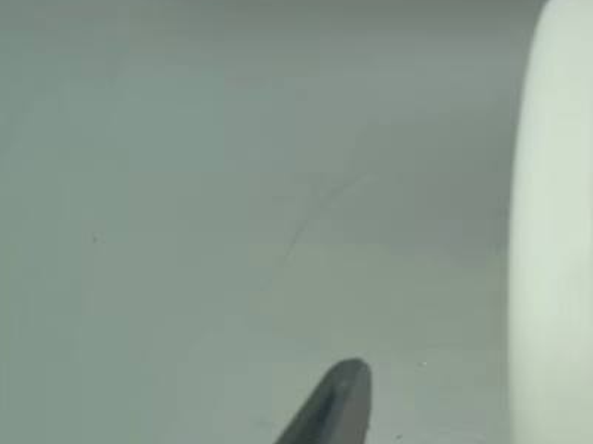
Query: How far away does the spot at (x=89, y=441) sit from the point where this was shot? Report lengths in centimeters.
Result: Estimated at 27.6 centimeters.
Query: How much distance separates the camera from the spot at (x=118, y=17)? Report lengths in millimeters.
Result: That's 346 millimeters.
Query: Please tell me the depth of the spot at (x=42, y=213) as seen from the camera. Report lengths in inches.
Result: 12.7 inches, roughly.
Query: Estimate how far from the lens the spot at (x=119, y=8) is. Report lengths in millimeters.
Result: The camera is 347 millimeters from the spot at (x=119, y=8).
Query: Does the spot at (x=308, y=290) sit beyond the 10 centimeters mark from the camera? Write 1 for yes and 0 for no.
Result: 1
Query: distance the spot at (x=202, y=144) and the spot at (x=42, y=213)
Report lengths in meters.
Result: Looks like 0.068 meters.
